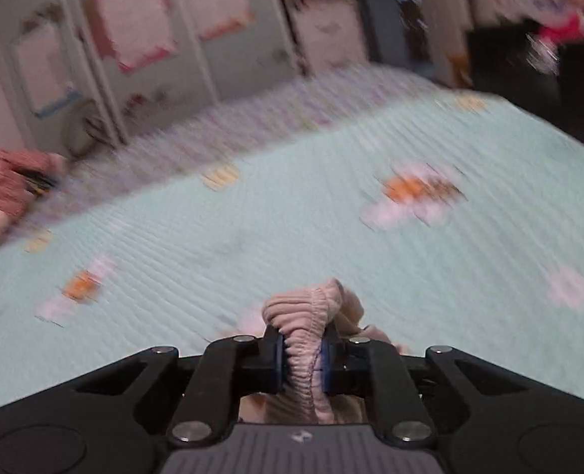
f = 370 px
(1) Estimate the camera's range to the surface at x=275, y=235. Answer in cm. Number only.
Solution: 51.1
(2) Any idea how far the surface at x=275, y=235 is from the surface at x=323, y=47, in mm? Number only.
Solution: 1929
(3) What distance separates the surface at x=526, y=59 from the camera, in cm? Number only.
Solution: 117.2
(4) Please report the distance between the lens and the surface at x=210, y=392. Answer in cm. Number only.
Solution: 7.0
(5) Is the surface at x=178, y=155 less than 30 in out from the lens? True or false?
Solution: false
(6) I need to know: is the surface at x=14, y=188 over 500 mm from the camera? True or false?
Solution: true
